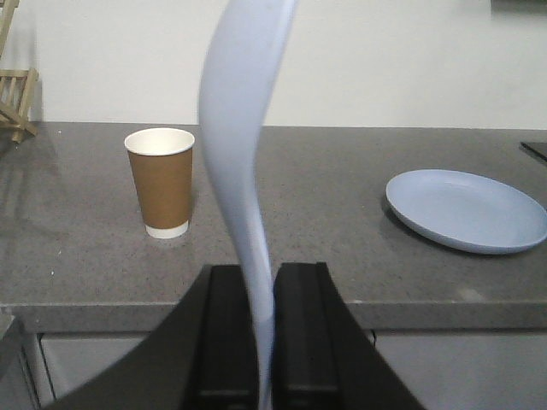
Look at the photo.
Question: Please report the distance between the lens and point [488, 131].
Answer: It's about 1.004 metres away.

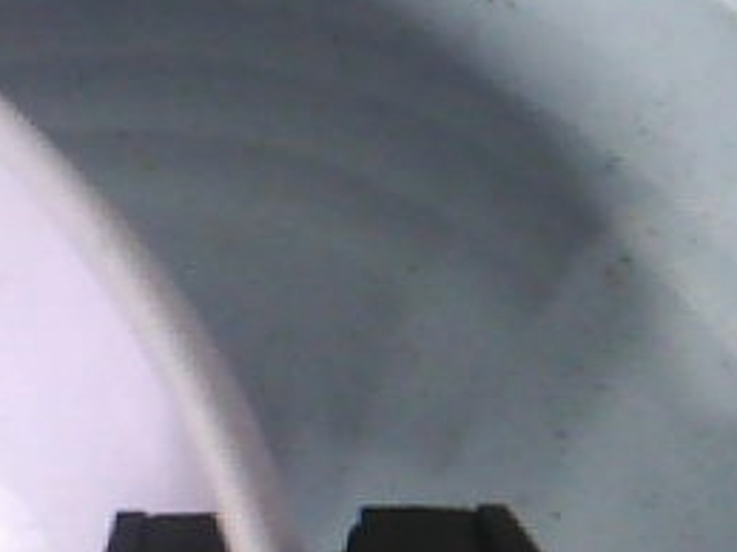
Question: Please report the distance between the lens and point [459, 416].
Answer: It's about 0.155 metres away.

